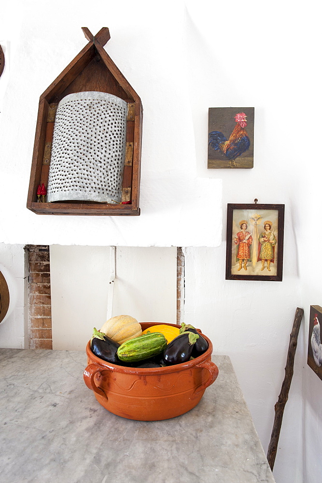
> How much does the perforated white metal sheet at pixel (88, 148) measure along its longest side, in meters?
Around 0.402 m, longest side.
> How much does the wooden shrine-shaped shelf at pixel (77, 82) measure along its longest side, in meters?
Around 0.732 m, longest side.
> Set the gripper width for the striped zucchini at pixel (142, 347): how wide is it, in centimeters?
Something like 7.4 cm.
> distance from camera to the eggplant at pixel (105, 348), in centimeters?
128.4 cm.
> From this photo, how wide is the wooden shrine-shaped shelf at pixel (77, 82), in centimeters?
About 41.0 cm across.
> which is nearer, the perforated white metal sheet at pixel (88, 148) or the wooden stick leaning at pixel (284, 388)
The nearer one is the perforated white metal sheet.
